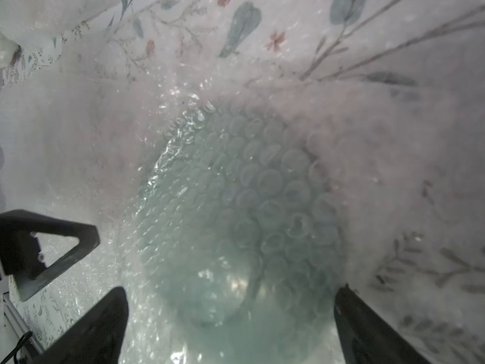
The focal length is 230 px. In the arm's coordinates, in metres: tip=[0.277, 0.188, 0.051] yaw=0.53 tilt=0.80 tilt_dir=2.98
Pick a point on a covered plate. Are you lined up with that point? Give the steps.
Covered plate: pixel (243, 218)
Where the gripper would land, going straight down: (278, 272)
Gap right in the picture ≈ -0.023 m
Gap up in the picture ≈ 0.024 m
Picture right, in the arm's axes = (cos(yaw), sin(yaw)) = (cos(0.53), sin(0.53)) = (0.863, 0.506)
Picture up, in the arm's axes = (-sin(yaw), cos(yaw)) = (-0.506, 0.863)
Move = gap right · picture right + gap up · picture up = -0.023 · (0.863, 0.506) + 0.024 · (-0.506, 0.863) = (-0.032, 0.009) m
Target = tip + move = (0.277, 0.188) + (-0.032, 0.009) = (0.245, 0.197) m
Length of the move = √((-0.032)² + 0.009²) = 0.033 m
Lined up (within 0.02 m)? 0.033 ≥ 0.02, so no
